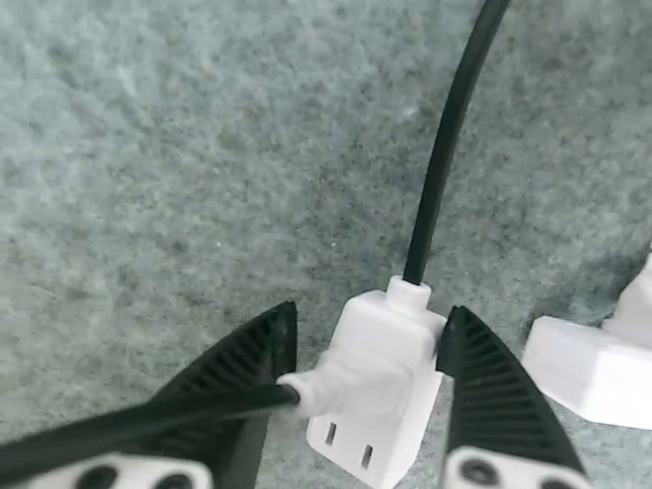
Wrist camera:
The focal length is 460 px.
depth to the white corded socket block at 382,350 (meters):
0.12
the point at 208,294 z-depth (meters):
0.14
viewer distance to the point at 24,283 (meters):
0.13
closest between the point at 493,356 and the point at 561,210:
point at 493,356
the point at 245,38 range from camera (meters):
0.12
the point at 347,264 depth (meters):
0.14
